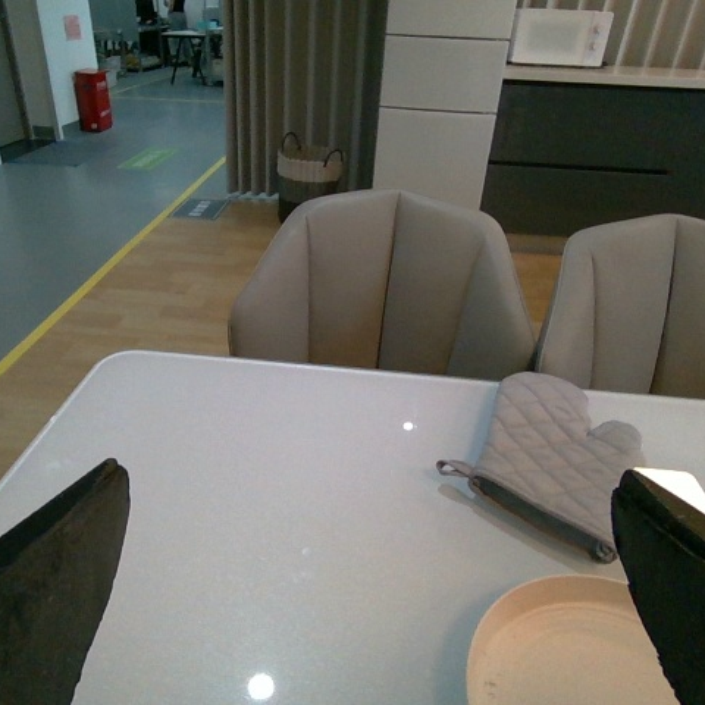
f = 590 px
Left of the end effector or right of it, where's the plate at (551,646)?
right
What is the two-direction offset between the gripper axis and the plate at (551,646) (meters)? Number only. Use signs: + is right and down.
[0.171, 0.336]
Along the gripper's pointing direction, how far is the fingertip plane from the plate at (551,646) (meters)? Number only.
0.194
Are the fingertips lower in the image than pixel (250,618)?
no
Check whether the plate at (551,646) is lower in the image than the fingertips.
yes
